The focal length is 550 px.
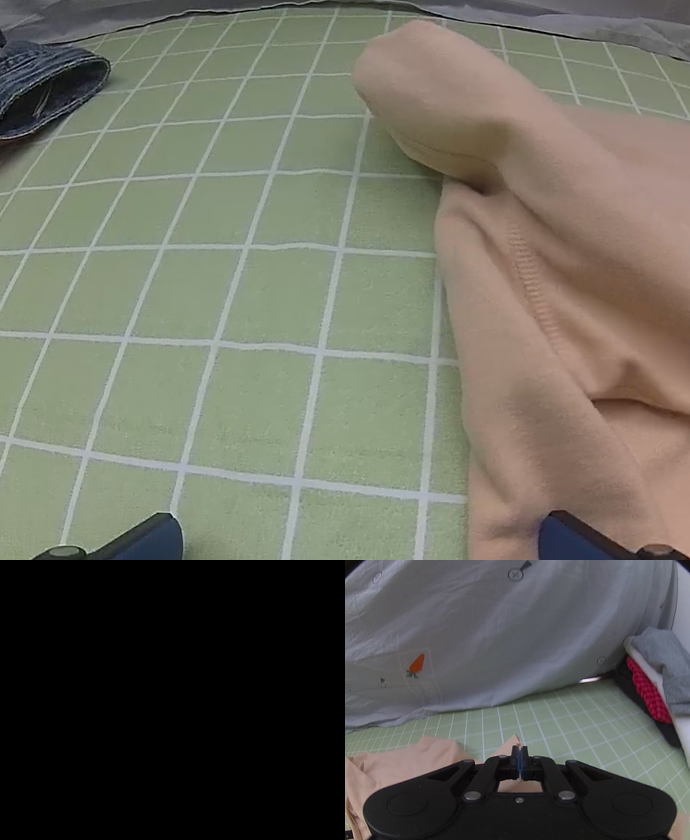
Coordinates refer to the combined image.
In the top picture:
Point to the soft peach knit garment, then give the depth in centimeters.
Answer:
(689, 312), 13.7 centimeters

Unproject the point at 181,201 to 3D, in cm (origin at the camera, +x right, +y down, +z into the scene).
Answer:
(-7.5, -3.9, 24.6)

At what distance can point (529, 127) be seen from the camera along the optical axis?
166mm

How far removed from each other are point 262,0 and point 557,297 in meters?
0.342

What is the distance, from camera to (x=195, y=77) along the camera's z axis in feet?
1.069

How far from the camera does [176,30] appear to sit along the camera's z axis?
1.262ft

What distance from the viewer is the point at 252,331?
7.67 inches

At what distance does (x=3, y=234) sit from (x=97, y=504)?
0.171 m

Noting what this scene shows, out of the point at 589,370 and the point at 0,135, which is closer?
the point at 589,370

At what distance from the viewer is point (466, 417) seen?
0.500 feet

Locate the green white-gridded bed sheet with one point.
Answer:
(186,312)

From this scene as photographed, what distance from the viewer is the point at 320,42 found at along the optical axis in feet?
1.122

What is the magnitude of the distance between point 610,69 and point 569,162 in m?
0.217

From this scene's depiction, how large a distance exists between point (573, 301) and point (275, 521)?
0.116 meters

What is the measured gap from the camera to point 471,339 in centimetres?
15.9

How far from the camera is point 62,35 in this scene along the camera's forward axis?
1.327 ft

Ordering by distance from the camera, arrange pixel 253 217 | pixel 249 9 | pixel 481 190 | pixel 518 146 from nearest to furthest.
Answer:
pixel 518 146 < pixel 481 190 < pixel 253 217 < pixel 249 9

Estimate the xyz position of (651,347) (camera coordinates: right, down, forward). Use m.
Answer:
(0.096, 0.018, 0.152)

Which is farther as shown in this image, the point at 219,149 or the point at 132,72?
the point at 132,72
